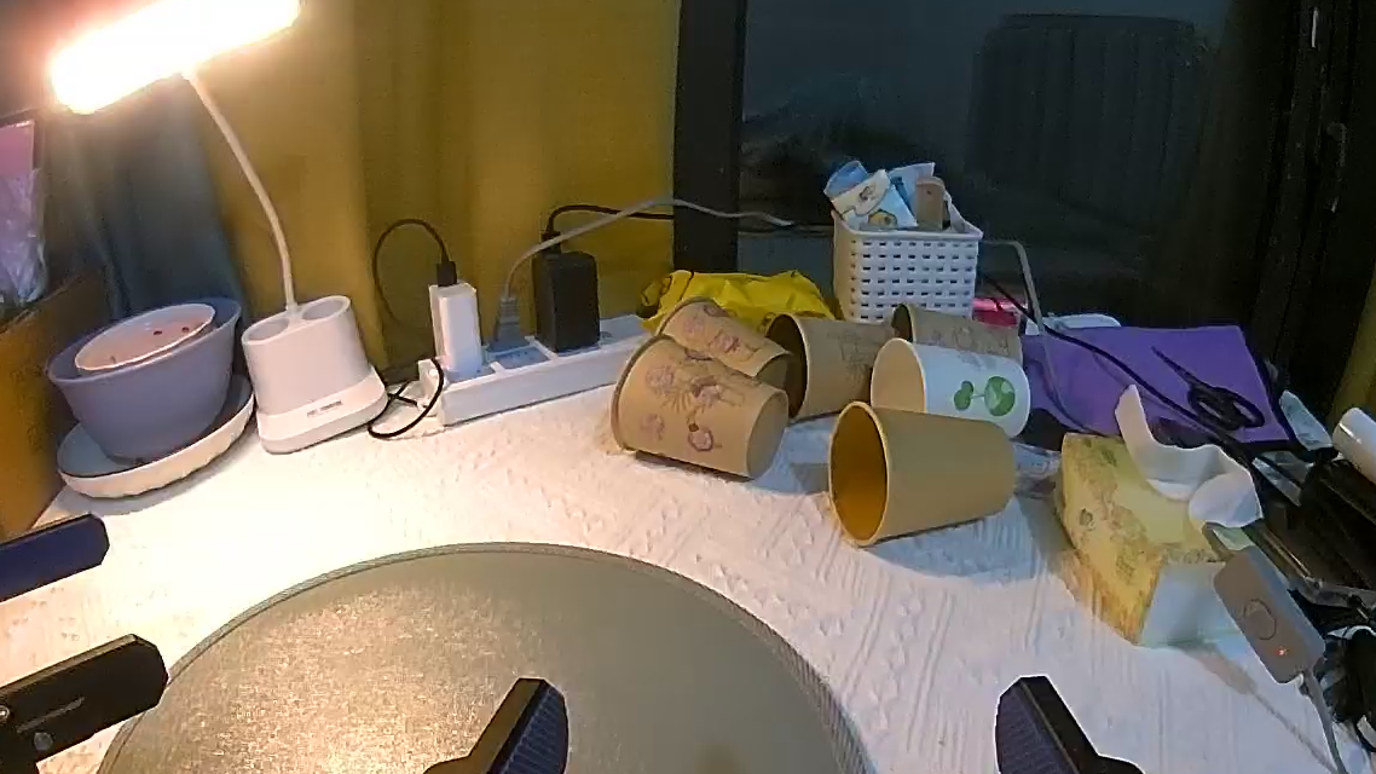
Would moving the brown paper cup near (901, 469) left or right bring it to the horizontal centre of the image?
Left.
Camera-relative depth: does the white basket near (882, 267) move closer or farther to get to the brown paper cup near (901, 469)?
Closer.
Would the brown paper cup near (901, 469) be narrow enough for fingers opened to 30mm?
Nope.
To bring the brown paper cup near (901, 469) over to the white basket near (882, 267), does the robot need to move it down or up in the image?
Up.
